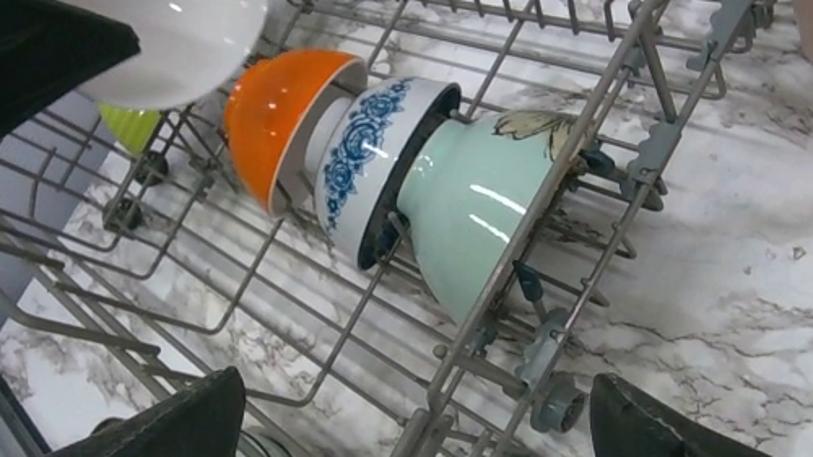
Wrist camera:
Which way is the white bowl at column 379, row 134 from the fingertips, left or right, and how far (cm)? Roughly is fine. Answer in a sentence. Laterally, the white bowl at column 379, row 134 lies away from the gripper tips by 2 cm left.
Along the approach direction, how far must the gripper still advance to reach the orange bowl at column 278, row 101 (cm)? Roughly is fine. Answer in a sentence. Along where the gripper points, the separation between its tips and the orange bowl at column 278, row 101 is 25 cm.
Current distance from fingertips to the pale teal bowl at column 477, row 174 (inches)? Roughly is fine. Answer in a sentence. Right now, the pale teal bowl at column 477, row 174 is 6 in from the gripper tips.
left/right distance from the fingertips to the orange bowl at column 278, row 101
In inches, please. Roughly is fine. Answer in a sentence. The left/right gap between the gripper fingers and the orange bowl at column 278, row 101 measures 3 in left.
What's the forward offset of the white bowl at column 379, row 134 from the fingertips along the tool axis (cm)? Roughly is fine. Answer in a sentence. The forward distance from the fingertips along the gripper's axis to the white bowl at column 379, row 134 is 19 cm.
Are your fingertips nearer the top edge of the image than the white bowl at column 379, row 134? No.
